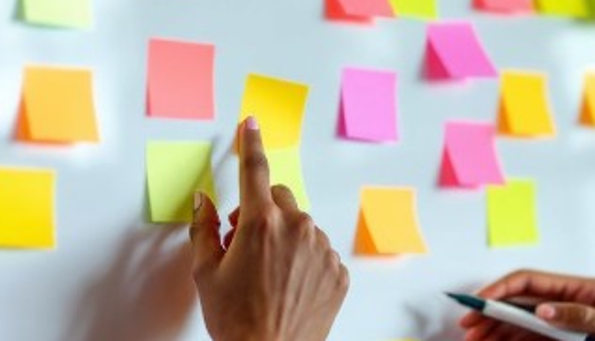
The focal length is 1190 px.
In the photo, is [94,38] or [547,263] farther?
[547,263]

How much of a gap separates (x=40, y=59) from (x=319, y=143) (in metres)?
0.25

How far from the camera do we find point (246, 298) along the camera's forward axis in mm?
877

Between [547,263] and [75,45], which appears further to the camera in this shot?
[547,263]

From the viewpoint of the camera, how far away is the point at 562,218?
116cm

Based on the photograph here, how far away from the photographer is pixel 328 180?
102cm

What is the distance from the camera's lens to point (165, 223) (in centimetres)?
95

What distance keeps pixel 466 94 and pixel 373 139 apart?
115 mm

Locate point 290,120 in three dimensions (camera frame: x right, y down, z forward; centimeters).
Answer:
(-1, -4, 101)

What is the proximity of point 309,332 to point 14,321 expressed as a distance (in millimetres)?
222

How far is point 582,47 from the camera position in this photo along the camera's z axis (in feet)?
3.88

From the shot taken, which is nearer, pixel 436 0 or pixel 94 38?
pixel 94 38

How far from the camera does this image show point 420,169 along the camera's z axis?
108 centimetres

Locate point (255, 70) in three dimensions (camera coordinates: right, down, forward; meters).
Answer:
(-0.04, -0.08, 0.99)

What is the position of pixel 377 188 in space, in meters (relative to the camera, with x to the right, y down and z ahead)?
(0.07, 0.02, 1.05)

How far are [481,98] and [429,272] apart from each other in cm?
17

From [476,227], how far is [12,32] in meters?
0.46

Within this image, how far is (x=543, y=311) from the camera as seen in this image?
1.05m

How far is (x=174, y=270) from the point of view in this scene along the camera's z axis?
0.95 meters

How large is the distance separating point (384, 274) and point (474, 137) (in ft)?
0.53

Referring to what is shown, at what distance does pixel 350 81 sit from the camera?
41.0 inches
